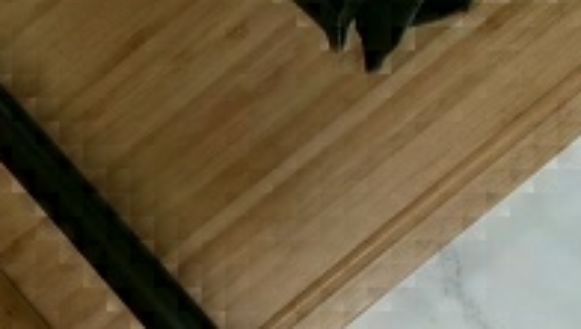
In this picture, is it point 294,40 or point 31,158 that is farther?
point 294,40

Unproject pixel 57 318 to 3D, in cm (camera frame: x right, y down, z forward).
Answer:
(-10.9, 7.3, 42.0)

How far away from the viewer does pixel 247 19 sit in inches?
17.72

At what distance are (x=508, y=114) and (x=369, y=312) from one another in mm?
114

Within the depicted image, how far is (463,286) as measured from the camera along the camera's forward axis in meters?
0.444

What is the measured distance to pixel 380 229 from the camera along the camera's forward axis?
1.424 ft

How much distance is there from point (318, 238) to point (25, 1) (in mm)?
186

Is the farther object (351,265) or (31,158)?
(351,265)

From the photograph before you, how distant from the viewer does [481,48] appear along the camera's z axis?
0.451 meters

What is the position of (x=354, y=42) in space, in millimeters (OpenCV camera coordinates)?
(30, -58, 449)

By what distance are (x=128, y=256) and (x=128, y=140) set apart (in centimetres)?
9.8

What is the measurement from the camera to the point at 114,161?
17.16 inches

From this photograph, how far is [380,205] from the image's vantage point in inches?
17.18

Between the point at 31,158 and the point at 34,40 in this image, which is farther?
the point at 34,40

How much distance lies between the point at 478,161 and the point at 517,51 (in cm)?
5.6

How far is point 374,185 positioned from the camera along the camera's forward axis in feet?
1.436

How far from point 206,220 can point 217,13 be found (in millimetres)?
102

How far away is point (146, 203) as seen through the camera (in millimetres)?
433

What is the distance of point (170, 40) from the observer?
44.7cm

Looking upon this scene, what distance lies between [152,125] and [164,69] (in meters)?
0.028

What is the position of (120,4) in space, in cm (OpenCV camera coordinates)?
(-8.4, -7.9, 44.9)
